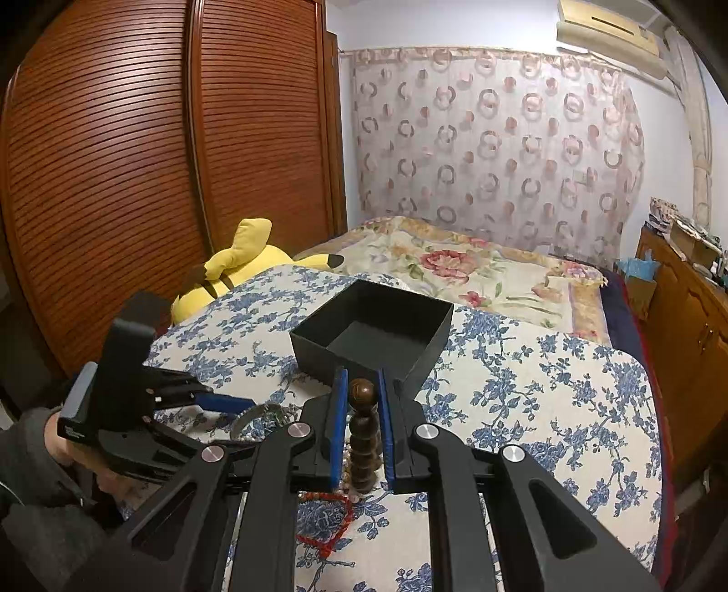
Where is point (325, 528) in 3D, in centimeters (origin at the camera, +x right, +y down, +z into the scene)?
(-2.8, 16.7, 16.1)

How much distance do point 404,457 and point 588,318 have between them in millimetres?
1068

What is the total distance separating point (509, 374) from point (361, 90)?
2.41 m

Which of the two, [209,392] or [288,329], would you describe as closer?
[209,392]

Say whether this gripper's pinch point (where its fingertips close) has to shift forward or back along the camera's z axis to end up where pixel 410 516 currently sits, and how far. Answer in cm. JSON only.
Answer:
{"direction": "forward", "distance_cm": 3.8}

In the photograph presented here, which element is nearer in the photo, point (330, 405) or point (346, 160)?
point (330, 405)

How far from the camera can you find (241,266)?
733mm

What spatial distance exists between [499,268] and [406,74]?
1.70m

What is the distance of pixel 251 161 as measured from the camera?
92.1cm

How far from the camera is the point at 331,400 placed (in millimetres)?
86

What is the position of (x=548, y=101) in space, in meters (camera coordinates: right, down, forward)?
(1.266, -1.401, 1.194)

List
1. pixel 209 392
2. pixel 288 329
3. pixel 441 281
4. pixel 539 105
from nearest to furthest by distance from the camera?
pixel 209 392
pixel 288 329
pixel 441 281
pixel 539 105

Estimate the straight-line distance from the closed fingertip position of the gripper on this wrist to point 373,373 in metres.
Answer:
0.10

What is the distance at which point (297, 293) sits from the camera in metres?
0.45

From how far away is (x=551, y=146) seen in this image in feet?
4.48

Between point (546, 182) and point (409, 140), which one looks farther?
point (409, 140)

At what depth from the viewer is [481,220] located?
6.349ft

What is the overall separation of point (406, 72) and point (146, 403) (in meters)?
2.40

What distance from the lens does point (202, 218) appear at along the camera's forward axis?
850 millimetres

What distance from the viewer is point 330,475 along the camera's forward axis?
0.199 feet

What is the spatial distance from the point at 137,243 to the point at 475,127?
2.08 metres

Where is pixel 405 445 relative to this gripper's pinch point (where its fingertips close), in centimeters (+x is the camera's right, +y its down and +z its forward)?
(1.0, 0.1, -6.0)

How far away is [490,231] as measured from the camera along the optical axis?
193.8 centimetres

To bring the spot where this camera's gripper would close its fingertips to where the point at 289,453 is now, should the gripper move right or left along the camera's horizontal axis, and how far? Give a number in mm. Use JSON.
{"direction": "left", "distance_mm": 20}

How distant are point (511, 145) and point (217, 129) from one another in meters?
1.82

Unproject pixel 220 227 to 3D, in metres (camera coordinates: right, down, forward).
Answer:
(-0.512, -0.291, 0.893)

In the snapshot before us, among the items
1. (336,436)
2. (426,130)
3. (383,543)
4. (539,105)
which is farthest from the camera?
(426,130)
